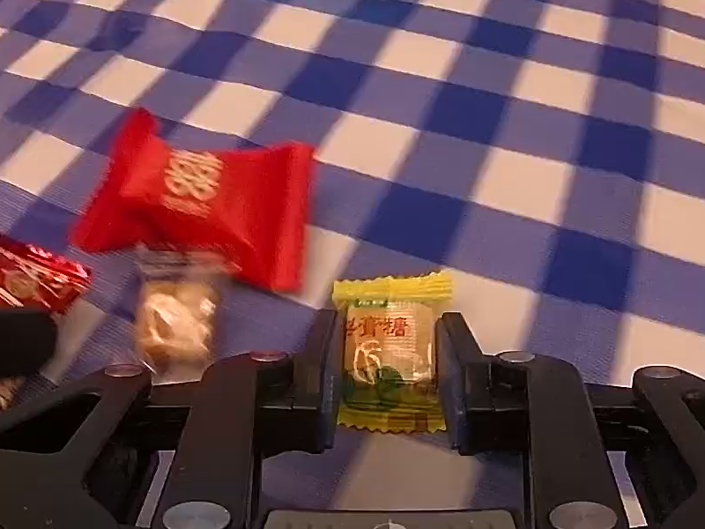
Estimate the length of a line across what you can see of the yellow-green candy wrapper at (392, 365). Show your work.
True size: about 3.5 cm
Endpoints: (392, 277), (392, 433)
Size in pixels = 433 - 277 = 156 px
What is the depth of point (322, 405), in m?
0.091
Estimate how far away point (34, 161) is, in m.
0.219
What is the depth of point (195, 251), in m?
0.174
